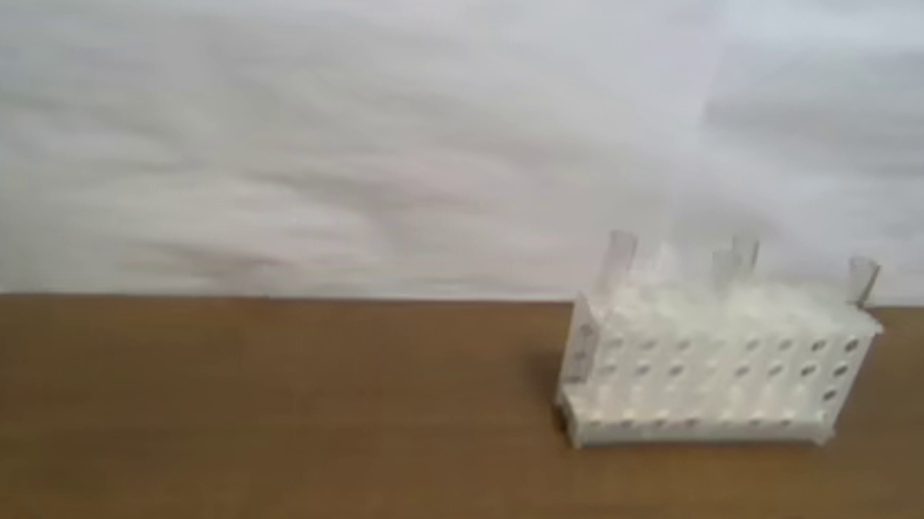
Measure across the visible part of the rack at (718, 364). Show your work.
Physical span: about 18.4 cm
Opposite edges: (568, 338), (866, 349)
Span in the image = sqrt((866 - 568)^2 + (349 - 338)^2) = 298 px
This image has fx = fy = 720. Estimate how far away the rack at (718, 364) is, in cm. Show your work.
Depth = focal length * physical span / span in the image = 720 * 18.4 / 298 = 44.5 cm
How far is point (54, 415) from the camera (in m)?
0.463
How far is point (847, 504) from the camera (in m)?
0.432
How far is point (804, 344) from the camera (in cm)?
44.1
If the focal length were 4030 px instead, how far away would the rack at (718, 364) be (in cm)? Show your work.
Depth = focal length * physical span / span in the image = 4030 * 18.4 / 298 = 248.8 cm
